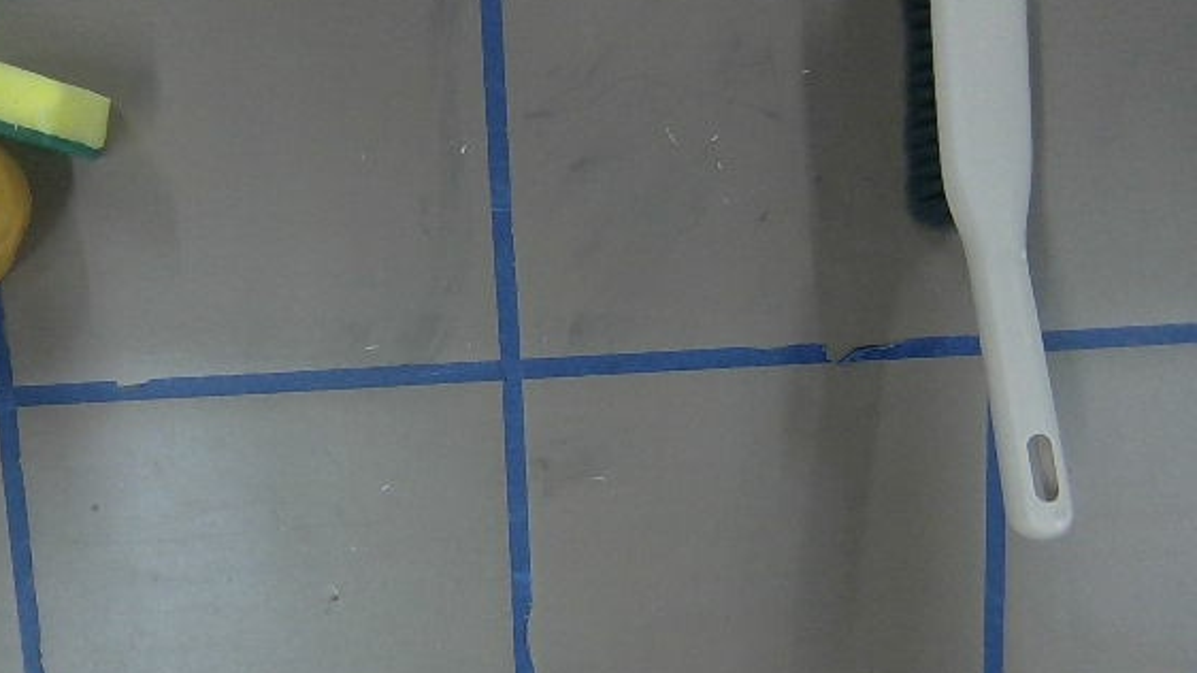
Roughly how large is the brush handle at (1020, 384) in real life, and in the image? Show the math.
True span ≈ 12.1 cm
Endpoints: (999, 247), (1044, 538)
Span in pixels = √((1044 - 999)² + (538 - 247)²) = 294 px
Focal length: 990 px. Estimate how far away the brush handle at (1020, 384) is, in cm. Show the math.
Distance = focal length × true span / span in pixels = 990 × 12.1 / 294 = 40.7 cm
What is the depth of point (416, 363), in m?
0.476
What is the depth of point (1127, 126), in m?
0.467
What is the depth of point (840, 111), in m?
0.464
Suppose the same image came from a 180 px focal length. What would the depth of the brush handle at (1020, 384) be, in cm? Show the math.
Distance = focal length × true span / span in pixels = 180 × 12.1 / 294 = 7.4 cm
